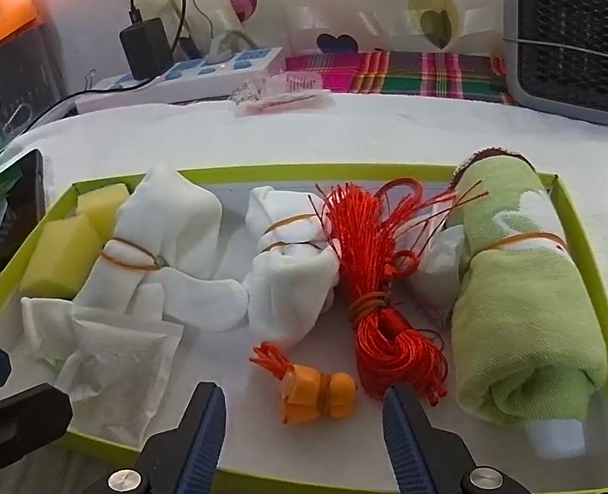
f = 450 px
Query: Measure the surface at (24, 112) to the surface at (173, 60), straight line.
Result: approx. 25.8cm
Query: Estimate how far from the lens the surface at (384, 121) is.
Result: approx. 32.1cm
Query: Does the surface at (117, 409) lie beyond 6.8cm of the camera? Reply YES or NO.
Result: YES
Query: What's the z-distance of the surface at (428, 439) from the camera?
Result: approx. 9.1cm
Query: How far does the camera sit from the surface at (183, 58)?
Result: approx. 50.3cm
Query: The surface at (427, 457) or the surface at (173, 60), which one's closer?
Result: the surface at (427, 457)
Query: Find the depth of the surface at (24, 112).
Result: approx. 54.2cm
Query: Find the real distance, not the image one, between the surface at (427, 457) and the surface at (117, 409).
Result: approx. 11.6cm
